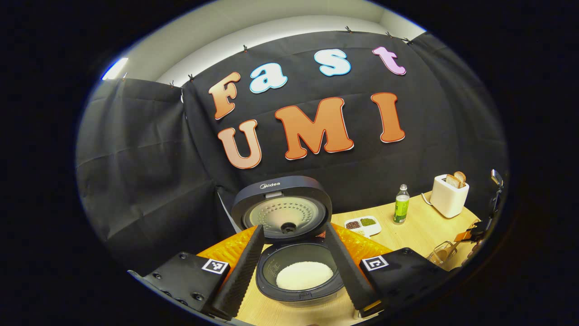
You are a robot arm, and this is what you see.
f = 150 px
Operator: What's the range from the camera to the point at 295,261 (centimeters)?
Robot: 37.4 cm, roughly.
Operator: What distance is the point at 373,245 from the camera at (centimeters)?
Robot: 8.3 cm.
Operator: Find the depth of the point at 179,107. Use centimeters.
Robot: About 82.5 cm from the camera.
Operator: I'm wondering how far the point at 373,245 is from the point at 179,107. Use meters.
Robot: The distance is about 1.338 m.
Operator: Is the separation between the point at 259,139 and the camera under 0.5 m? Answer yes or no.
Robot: no
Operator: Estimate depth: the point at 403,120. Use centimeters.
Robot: 53.2 cm or so.
